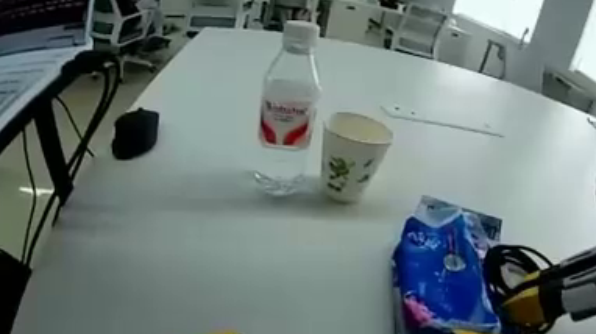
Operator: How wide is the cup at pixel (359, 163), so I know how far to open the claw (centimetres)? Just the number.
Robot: 6.2
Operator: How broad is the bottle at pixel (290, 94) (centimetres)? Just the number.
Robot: 5.0
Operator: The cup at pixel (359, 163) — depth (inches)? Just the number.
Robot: 12.8
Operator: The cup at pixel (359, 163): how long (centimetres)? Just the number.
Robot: 9.5
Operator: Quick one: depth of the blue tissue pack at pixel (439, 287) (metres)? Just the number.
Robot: 0.263
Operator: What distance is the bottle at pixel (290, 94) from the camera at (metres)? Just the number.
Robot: 0.276
